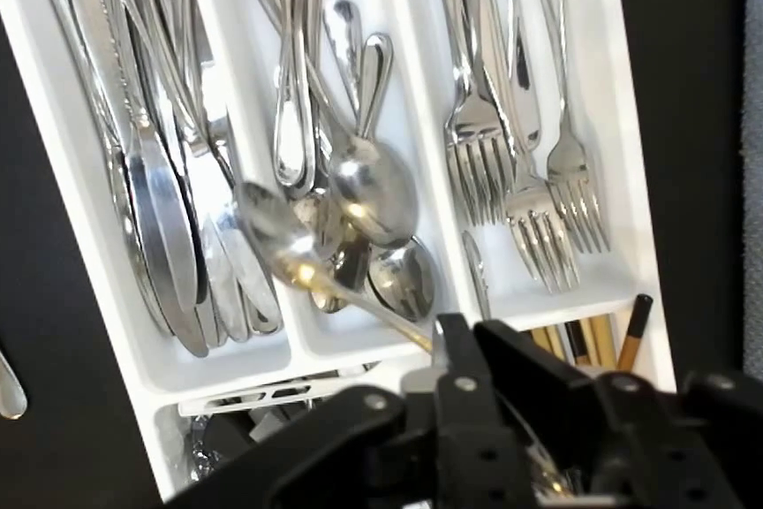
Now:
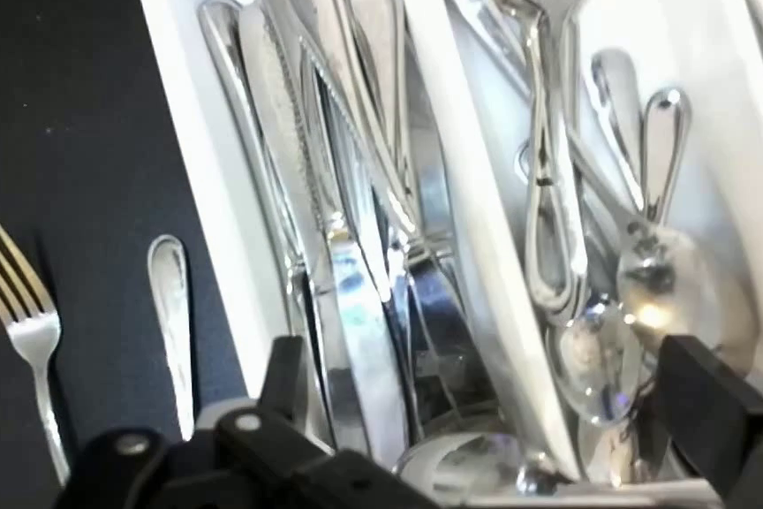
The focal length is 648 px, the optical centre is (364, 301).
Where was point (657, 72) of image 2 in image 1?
[374, 19]
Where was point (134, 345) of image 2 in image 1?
[3, 198]
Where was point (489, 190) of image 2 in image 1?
[234, 104]
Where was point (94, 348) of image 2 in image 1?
out of view
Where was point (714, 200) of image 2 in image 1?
[406, 116]
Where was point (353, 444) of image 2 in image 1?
[159, 274]
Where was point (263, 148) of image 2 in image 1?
[85, 49]
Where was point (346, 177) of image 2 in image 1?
[149, 81]
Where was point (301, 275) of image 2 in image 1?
[119, 154]
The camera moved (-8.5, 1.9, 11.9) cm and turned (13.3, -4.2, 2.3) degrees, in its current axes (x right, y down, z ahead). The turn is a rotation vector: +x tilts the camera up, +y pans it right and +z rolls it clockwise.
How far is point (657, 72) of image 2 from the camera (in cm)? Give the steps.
Same point in image 1: (374, 19)
Lens distortion: small
Without the rotation = (374, 19) rotated by (-13.3, 4.2, -2.3) degrees = (412, 183)
Parallax in x = 412 - 657 = -245 px
Pixels from centre = 412 - 364 = 48 px
Depth = (focal length · move right - pixels from centre · move ahead) / parallax = (648 · (-8.5) - 48 · 11.9) / (-245) = (-5508 - 571.2) / (-245) = -6079.2 / (-245) = 24.8 cm
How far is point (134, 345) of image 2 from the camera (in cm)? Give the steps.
Same point in image 1: (3, 198)
Lens distortion: small
Without the rotation = (3, 198) rotated by (-13.3, 4.2, -2.3) degrees = (65, 363)
Parallax in x = 65 - 134 = -69 px
Pixels from centre = 65 - 364 = -299 px
Depth = (focal length · move right - pixels from centre · move ahead) / parallax = (648 · (-8.5) - (-299) · 11.9) / (-69) = (-5508 - (-3558.1)) / (-69) = -1949.9 / (-69) = 28.3 cm
